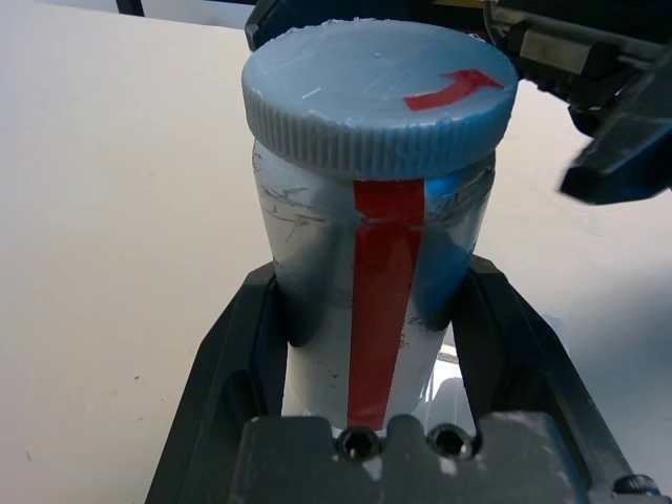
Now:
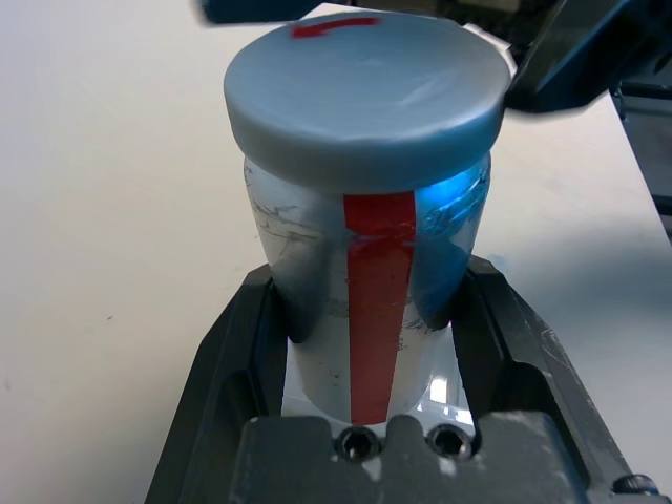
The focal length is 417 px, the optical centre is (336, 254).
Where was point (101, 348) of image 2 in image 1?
[119, 402]
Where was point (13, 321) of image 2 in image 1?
[29, 373]
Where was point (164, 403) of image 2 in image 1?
hidden
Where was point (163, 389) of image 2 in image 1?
hidden
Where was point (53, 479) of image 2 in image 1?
out of view
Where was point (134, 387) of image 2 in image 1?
[153, 447]
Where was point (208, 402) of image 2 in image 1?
on the gripper
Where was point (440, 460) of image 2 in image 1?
on the gripper
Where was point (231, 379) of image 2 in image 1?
on the gripper
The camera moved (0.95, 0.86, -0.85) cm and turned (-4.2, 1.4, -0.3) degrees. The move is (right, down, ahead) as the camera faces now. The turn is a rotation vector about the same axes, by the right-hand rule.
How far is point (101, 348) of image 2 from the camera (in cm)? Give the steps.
Same point in image 1: (119, 402)
Lens distortion: small
With the camera's turn undone = (119, 402) rotated by (4.2, -1.4, 0.3) degrees = (110, 369)
Shift in y = 369 - 348 = 21 px
Pixels from centre = 369 - 254 = 115 px
Depth = (focal length · move down - pixels from centre · move ahead) / shift = (417 · 0.86 - 115 · (-0.85)) / 21 = (358.62 - (-97.75)) / 21 = 456.37 / 21 = 21.7 cm
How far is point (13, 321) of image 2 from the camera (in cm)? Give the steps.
Same point in image 1: (29, 373)
Lens distortion: small
With the camera's turn undone = (29, 373) rotated by (4.2, -1.4, 0.3) degrees = (18, 341)
Shift in y = 341 - 321 = 20 px
Pixels from centre = 341 - 254 = 87 px
Depth = (focal length · move down - pixels from centre · move ahead) / shift = (417 · 0.86 - 87 · (-0.85)) / 20 = (358.62 - (-73.95)) / 20 = 432.57 / 20 = 21.6 cm
